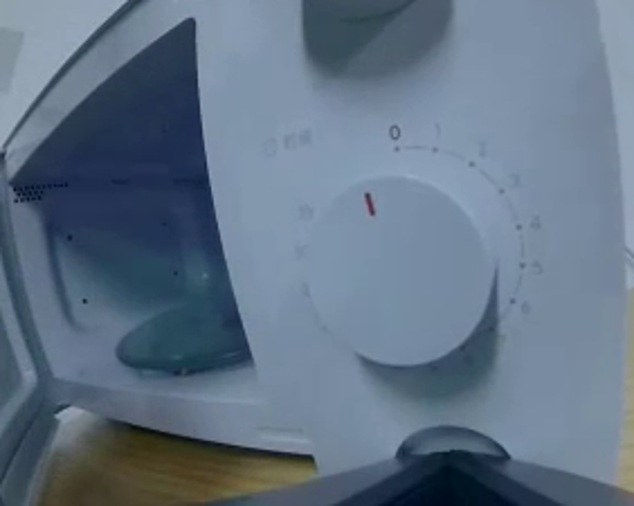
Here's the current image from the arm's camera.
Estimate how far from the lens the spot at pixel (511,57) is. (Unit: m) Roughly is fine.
About 0.07 m.
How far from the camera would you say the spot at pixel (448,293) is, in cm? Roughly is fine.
The depth is 8 cm.
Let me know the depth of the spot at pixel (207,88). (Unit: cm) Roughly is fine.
13 cm from the camera.
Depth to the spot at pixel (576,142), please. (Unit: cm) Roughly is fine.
7 cm or so.
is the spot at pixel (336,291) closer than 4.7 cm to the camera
no
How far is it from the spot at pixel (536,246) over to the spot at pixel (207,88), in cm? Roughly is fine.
The distance is about 12 cm.
